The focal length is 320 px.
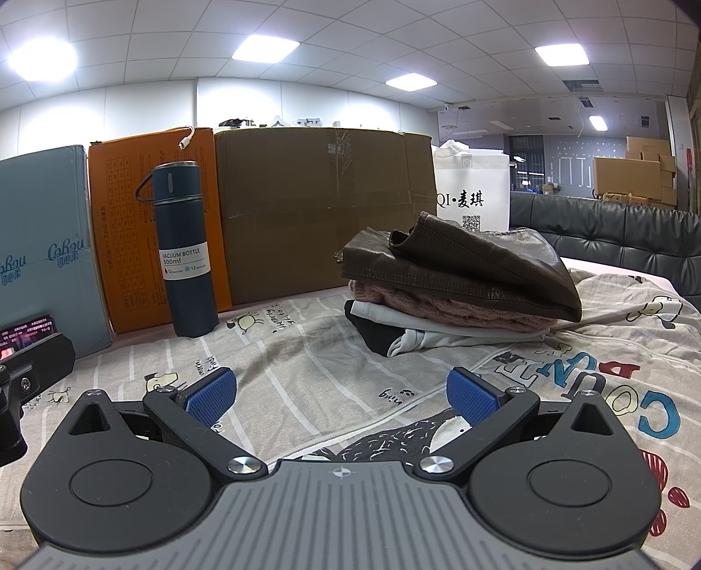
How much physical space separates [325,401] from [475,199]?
644 mm

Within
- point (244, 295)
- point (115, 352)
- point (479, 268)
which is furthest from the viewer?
point (244, 295)

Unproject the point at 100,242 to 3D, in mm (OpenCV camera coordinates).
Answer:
(-344, -72, 382)

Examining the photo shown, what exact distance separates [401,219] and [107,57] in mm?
3575

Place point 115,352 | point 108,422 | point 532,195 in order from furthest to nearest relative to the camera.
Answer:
1. point 532,195
2. point 115,352
3. point 108,422

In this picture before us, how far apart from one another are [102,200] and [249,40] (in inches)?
132.29

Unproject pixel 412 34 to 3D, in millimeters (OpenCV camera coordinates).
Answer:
(792, -2711, 2597)

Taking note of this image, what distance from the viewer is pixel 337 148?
0.529 m

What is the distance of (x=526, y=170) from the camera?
5430 mm

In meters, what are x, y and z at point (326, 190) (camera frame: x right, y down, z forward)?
(-0.020, -0.172, 0.538)

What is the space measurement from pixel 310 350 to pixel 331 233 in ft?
0.927

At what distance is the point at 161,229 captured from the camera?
36.8 cm

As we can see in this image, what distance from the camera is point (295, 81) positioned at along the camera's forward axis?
389.8cm

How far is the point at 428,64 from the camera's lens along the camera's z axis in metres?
3.367

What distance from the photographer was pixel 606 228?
1204 millimetres

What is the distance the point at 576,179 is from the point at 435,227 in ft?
21.552

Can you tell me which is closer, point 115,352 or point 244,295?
point 115,352

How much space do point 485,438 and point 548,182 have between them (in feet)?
22.503

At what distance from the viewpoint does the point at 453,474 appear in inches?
2.13

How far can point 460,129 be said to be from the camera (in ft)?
17.861

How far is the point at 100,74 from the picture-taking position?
7.475 feet

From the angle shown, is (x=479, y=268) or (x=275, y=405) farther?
(x=479, y=268)

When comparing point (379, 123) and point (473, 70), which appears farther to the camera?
point (379, 123)
